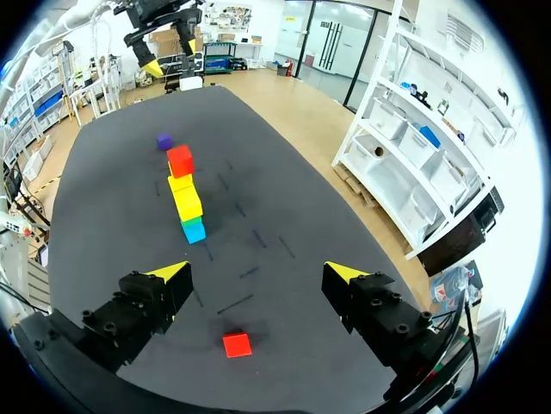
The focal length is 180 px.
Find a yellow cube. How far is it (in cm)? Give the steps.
Location: (188, 203)
Edge pixels: (182, 188), (193, 218)
Apparent size = √((193 - 182)² + (218 - 188)²) = 32 px
Actual size ≈ 4.1 cm
Depth = focal length · actual size / apparent size = 180 · 4.1 / 32 = 23.1 cm
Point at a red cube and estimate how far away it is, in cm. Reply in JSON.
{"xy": [181, 159], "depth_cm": 21.5}
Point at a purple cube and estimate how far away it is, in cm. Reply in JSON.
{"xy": [165, 142], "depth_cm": 37.7}
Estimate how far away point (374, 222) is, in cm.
131.1
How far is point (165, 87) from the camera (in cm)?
216.9
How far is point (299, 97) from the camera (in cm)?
258.2
